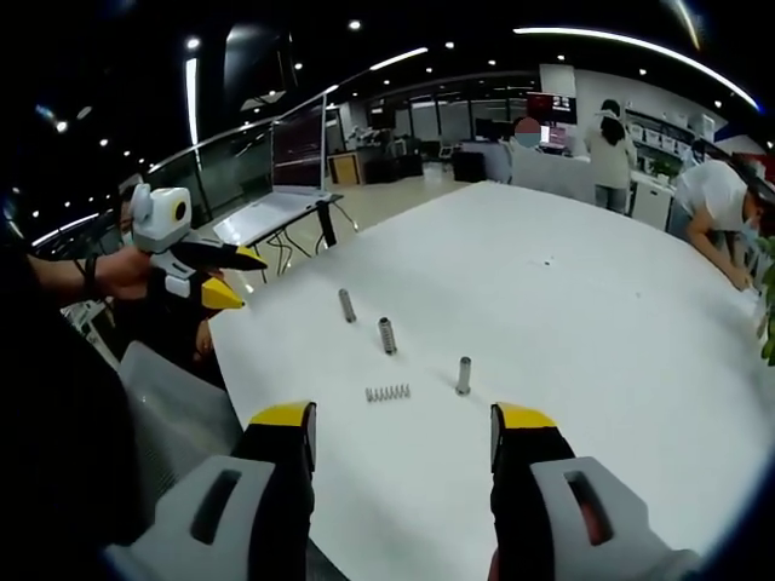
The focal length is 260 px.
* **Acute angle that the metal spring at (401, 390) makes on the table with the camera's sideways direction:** 3 degrees
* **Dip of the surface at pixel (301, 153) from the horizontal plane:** 78 degrees
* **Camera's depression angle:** 34 degrees
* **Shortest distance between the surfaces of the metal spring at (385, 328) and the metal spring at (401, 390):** 5.0 cm
